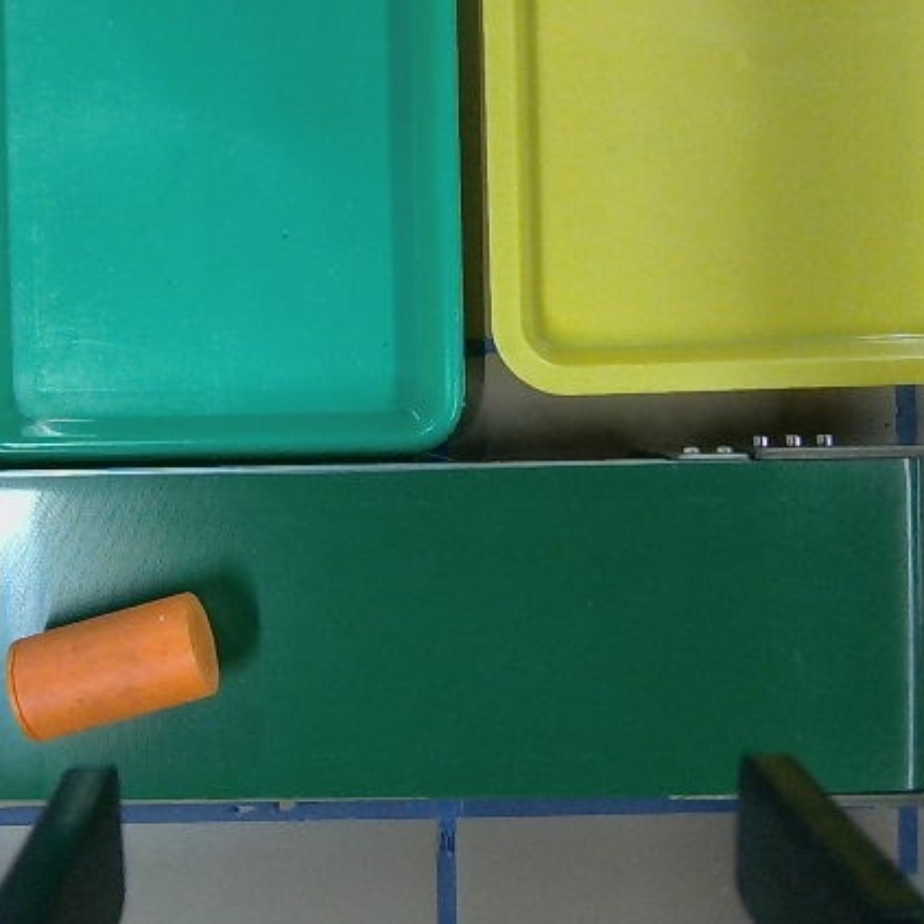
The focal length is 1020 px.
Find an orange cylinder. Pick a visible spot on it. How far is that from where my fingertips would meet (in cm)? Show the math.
Where the fingertips would meet: pixel (422, 783), depth ≈ 16.0 cm
Orange cylinder: pixel (116, 667), depth ≈ 43.8 cm
Forward = object depth - fingertip depth = 43.8 - 16.0 = 27.8 cm
Right of the fingertips ≈ -11.1 cm
Down from the fingertips ≈ 5.0 cm
Straight-line distance = √(forward² + right² + down²) = √(27.8² + (-11.1)² + 5.0²) = 30.3 cm
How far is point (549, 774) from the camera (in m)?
0.455
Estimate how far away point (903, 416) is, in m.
0.515
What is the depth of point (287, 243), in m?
0.519
